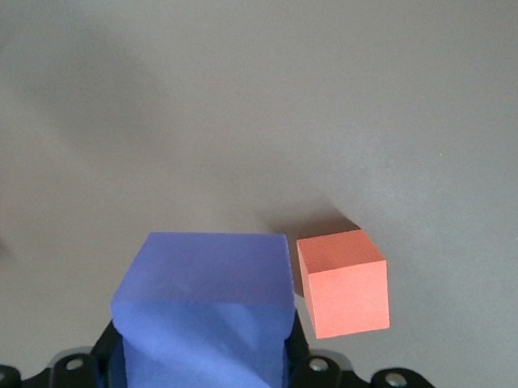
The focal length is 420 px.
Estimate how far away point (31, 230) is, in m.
0.367
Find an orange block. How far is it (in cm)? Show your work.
Pixel: (343, 269)
Edges: (338, 233), (353, 333)
Size in pixels = √((353 - 338)² + (333 - 233)²) = 101 px
True size ≈ 8.3 cm
Depth = focal length · true size / size in pixels = 420 · 8.3 / 101 = 34.5 cm
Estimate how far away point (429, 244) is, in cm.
37.8
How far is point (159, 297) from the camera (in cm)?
13.1
